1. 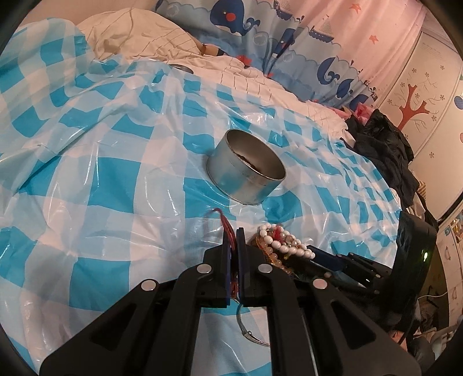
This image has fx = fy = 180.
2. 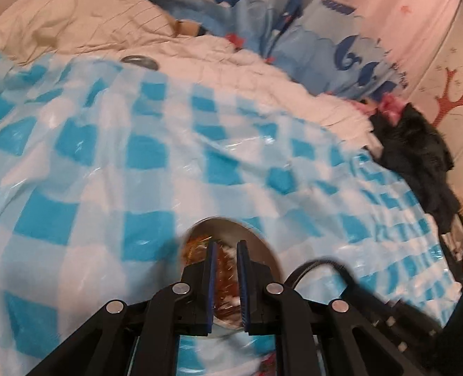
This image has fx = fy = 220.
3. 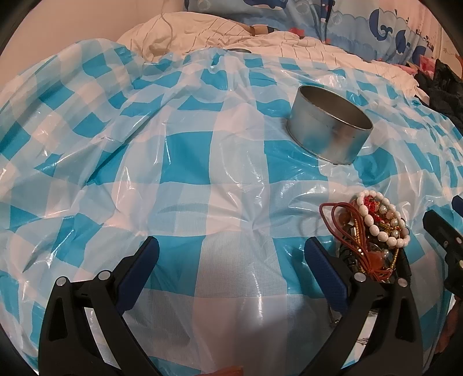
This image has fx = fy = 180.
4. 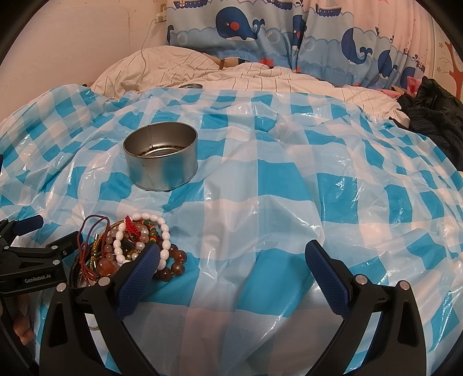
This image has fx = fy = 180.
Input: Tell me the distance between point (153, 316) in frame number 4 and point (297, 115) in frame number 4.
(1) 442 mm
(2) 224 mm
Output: (1)
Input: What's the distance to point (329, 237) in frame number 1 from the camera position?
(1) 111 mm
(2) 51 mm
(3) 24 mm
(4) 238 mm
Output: (4)
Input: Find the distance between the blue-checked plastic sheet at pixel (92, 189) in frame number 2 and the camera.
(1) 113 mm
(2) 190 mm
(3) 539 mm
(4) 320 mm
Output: (2)
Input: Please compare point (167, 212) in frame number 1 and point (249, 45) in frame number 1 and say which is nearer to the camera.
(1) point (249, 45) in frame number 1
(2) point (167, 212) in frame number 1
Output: (2)
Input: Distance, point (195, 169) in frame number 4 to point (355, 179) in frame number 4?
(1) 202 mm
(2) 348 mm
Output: (1)
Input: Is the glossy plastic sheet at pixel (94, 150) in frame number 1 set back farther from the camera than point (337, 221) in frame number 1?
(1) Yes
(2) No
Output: (2)
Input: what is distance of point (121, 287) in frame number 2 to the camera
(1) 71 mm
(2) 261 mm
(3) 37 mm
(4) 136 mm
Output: (4)
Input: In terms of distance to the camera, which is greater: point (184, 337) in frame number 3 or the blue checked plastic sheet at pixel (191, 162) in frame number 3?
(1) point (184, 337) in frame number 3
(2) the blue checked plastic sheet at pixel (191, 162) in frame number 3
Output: (2)
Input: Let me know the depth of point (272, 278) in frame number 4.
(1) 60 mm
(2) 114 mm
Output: (2)
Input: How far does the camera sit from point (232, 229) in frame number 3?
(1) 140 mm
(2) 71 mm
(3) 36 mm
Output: (1)
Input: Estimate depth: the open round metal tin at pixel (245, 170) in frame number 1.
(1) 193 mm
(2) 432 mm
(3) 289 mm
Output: (1)
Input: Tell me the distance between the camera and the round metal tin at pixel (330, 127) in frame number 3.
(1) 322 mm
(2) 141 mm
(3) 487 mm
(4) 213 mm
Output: (2)
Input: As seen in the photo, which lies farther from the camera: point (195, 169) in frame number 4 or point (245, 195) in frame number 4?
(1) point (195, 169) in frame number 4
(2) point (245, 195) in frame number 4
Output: (1)
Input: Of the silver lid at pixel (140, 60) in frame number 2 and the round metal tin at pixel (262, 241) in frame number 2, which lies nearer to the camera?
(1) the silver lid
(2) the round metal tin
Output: (2)
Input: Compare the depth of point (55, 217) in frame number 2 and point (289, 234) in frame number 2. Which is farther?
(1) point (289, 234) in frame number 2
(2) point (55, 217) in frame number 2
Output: (1)
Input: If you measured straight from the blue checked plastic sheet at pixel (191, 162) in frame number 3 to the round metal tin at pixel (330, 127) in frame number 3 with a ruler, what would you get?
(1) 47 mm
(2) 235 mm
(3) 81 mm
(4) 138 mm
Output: (4)
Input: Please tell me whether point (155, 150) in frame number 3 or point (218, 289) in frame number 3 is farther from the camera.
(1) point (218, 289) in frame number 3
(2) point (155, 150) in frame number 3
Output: (2)
